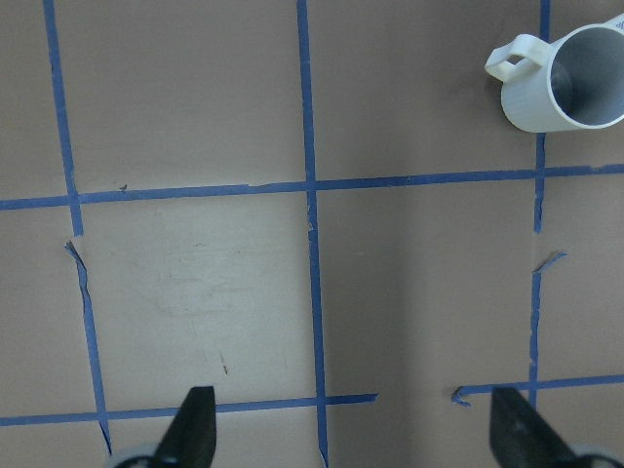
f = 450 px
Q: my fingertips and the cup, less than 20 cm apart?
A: no
